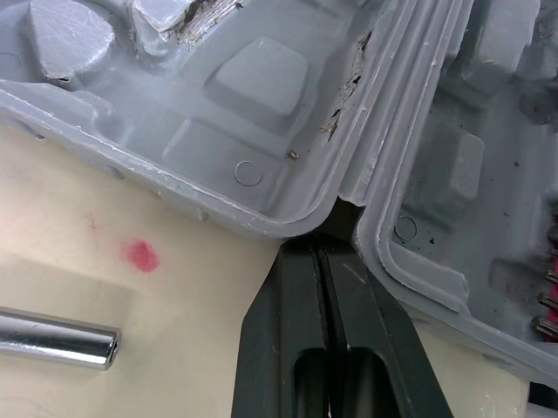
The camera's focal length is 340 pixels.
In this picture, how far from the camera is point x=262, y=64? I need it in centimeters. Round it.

11cm

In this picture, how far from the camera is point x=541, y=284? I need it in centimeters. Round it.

11cm

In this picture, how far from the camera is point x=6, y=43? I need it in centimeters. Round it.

10cm

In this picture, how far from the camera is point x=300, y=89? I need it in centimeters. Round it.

11cm

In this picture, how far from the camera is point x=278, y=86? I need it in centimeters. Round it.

11cm

